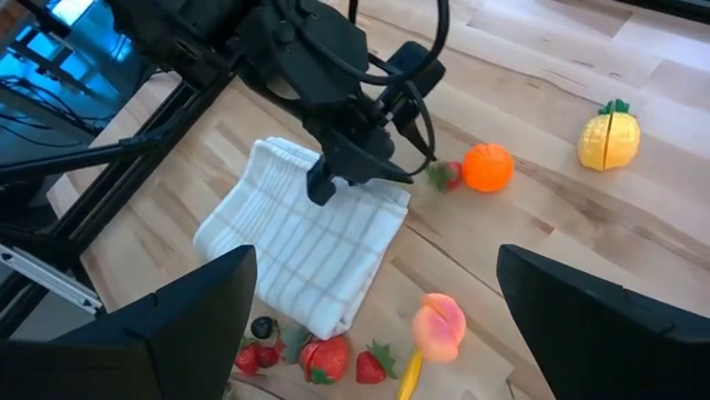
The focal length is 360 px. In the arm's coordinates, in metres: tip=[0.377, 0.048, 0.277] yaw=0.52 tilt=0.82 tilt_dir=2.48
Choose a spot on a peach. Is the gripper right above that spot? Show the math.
Peach: at (439, 318)
Going straight down, the gripper lands at: (475, 318)
Gap right in the picture: about -0.028 m
Gap up in the picture: about -0.001 m
Picture right, in the arm's axes = (cos(yaw), sin(yaw)) = (cos(0.52), sin(0.52)) = (0.868, 0.497)
Picture up, in the arm's axes = (-sin(yaw), cos(yaw)) = (-0.497, 0.868)
Move = gap right * picture right + gap up * picture up = -0.028 * (0.868, 0.497) + (-0.001) * (-0.497, 0.868) = (-0.024, -0.015) m
Goal = tip + move = (0.377, 0.048) + (-0.024, -0.015) = (0.353, 0.033) m
Distance to move = sqrt((-0.024)^2 + (-0.015)^2) = 0.028 m
Lined up (within 0.02 m)? 0.028 >= 0.02, so no
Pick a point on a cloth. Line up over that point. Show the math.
Cloth: at (322, 245)
Going straight down, the gripper lands at: (475, 318)
Gap right in the picture: about -0.154 m
Gap up in the picture: about 0.081 m
Picture right, in the arm's axes = (cos(yaw), sin(yaw)) = (cos(0.52), sin(0.52)) = (0.868, 0.497)
Picture up, in the arm's axes = (-sin(yaw), cos(yaw)) = (-0.497, 0.868)
Move = gap right * picture right + gap up * picture up = -0.154 * (0.868, 0.497) + 0.081 * (-0.497, 0.868) = (-0.174, -0.006) m
Goal = tip + move = (0.377, 0.048) + (-0.174, -0.006) = (0.203, 0.042) m
Distance to move = sqrt((-0.174)^2 + (-0.006)^2) = 0.174 m
Lined up before the move (within 0.02 m)? 0.174 >= 0.02, so no
